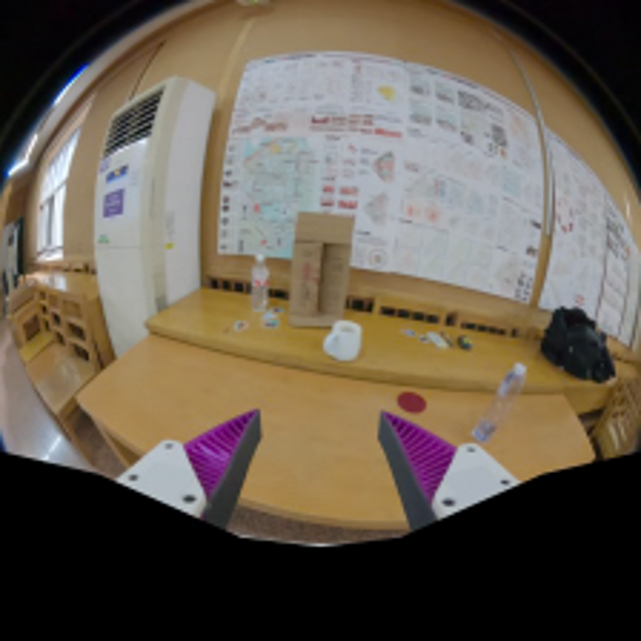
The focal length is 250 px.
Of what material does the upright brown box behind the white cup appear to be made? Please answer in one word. Cardboard
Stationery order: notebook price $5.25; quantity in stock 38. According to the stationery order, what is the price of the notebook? $5.25
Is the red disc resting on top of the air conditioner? No, the red disc is lying on the table.
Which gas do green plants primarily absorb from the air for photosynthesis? Carbon dioxide
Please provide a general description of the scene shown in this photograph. The photograph shows an indoor room with light wooden tables holding a white cup, two clear bottles, a brown box and a few small items. Large printed posters cover the wall behind them, and a tall white air conditioner stands to the left. Two gripper fingers with purple inner surfaces extend into view from below.
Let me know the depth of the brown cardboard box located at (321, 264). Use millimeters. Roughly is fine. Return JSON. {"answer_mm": 968}
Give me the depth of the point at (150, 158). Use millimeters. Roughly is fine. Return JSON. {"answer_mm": 615}
